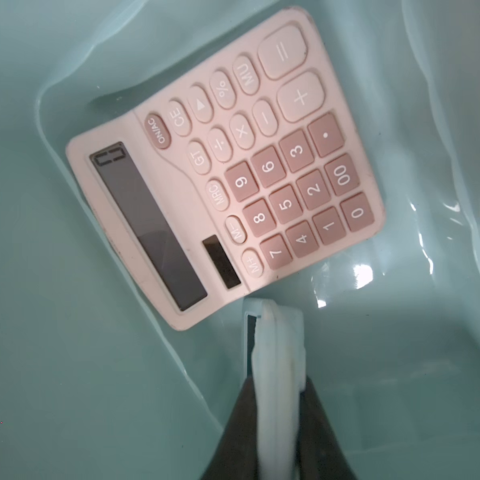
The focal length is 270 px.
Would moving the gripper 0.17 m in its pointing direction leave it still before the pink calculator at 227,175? No
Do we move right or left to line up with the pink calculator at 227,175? left
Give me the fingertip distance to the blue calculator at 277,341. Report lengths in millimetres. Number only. 28
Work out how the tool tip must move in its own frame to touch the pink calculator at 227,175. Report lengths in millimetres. 30 left, 51 up, 80 forward
